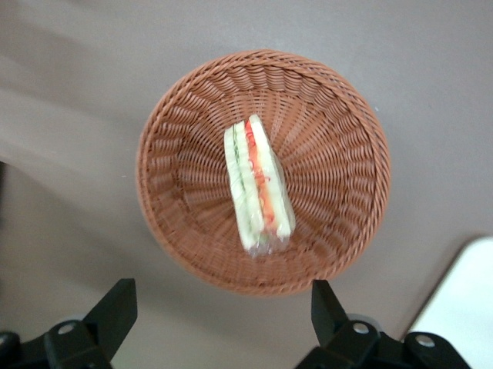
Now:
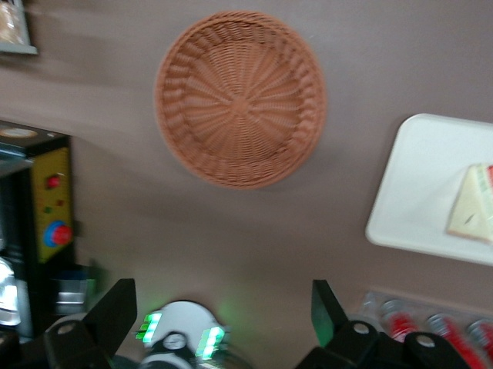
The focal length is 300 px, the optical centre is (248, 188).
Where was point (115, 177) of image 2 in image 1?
[59, 231]
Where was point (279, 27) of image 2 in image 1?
[346, 91]
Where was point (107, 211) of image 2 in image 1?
[39, 272]
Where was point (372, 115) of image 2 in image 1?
[431, 226]
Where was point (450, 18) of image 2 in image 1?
out of view
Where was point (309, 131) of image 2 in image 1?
[348, 234]
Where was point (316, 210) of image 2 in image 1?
hidden
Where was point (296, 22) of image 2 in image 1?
[360, 86]
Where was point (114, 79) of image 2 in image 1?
[86, 102]
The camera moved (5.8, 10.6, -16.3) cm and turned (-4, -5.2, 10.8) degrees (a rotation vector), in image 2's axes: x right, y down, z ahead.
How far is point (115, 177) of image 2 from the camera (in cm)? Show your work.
In image 1: (59, 231)
Lens distortion: small
Corrected for the turn = (59, 231) rotated by (4, 5.2, -10.8) degrees = (105, 238)
Parallax in y = 238 − 177 = 61 px
Pixels from centre = 238 − 188 = 50 px
Depth = (focal length × move down − pixels from centre × move ahead) ÷ parallax = (300 × 10.6 − 50 × (-16.3)) ÷ 61 = (3180 − (-815)) ÷ 61 = 3995 ÷ 61 = 65.5 cm
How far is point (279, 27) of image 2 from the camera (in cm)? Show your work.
In image 1: (346, 91)
Lens distortion: small
Corrected for the turn = (346, 91) rotated by (4, 5.2, -10.8) degrees = (357, 43)
Parallax in x = 357 − 279 = 78 px
Pixels from centre = 357 − 248 = 109 px
Depth = (focal length × move right − pixels from centre × move ahead) ÷ parallax = (300 × 5.8 − 109 × (-16.3)) ÷ 78 = (1740 − (-1776.7)) ÷ 78 = 3516.7 ÷ 78 = 45.1 cm
